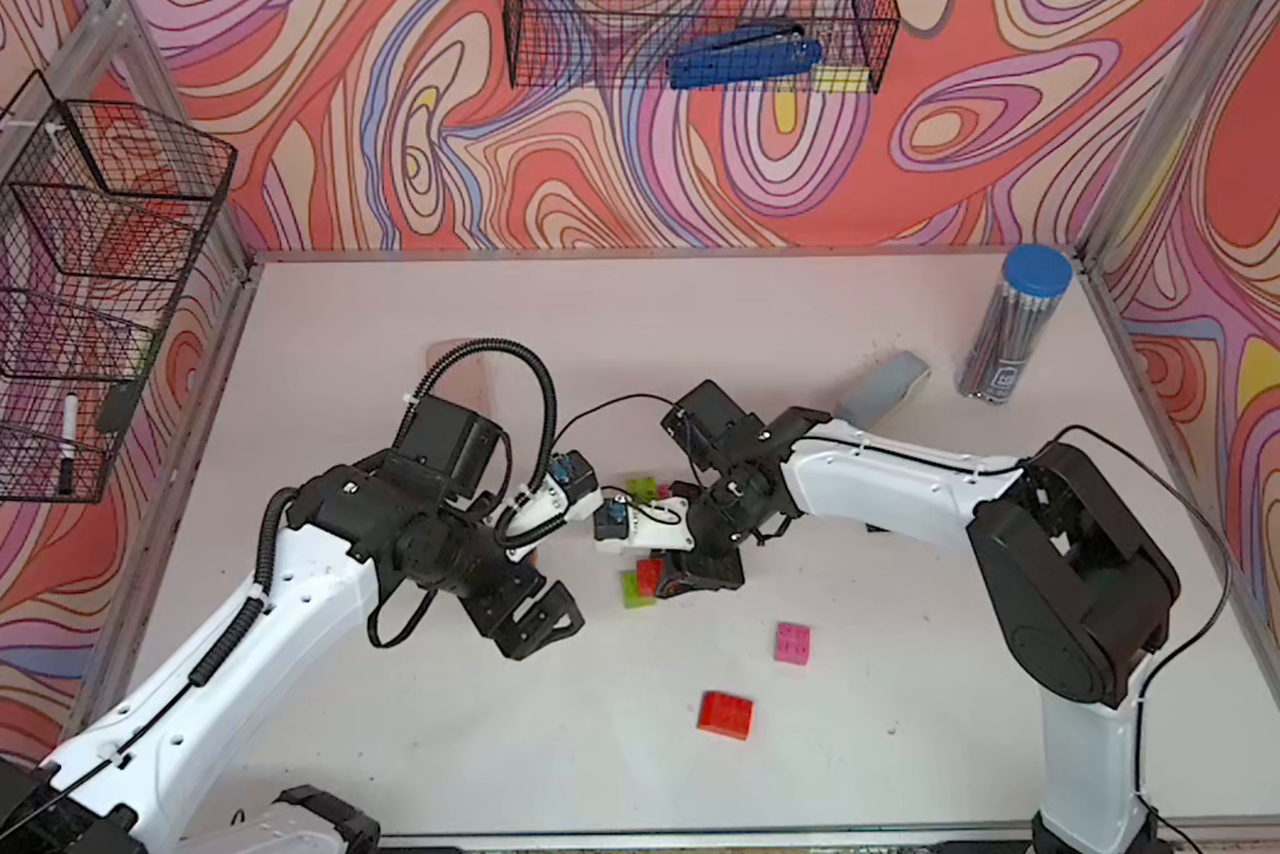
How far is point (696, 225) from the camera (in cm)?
124.3
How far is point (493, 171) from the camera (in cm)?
116.5
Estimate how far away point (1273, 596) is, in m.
0.936
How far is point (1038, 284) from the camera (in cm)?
93.0
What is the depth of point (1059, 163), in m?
1.160
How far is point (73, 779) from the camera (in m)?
0.410
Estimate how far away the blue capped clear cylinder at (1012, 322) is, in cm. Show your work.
Physical size ≈ 19.8 cm
Edges: (974, 398), (1049, 247)
Size in pixels = √((1049 − 974)² + (398 − 247)²) = 169 px
Focal length ≈ 900 px
Depth = focal length × physical size ÷ size in pixels = 900 × 19.8 ÷ 169 = 105.4 cm
